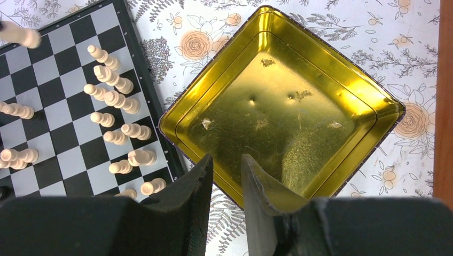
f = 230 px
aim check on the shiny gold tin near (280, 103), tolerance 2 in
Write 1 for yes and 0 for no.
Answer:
0
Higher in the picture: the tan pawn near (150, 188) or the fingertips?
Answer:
The fingertips are higher in the picture.
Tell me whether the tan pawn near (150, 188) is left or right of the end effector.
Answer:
Left, no doubt.
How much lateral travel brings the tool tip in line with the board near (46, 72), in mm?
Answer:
234 mm left.
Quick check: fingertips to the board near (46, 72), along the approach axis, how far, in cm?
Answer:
16.4 cm ahead.
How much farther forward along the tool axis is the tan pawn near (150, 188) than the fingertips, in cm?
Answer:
Around 2.2 cm to go.
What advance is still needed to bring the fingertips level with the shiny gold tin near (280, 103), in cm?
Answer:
11.3 cm along the approach axis.
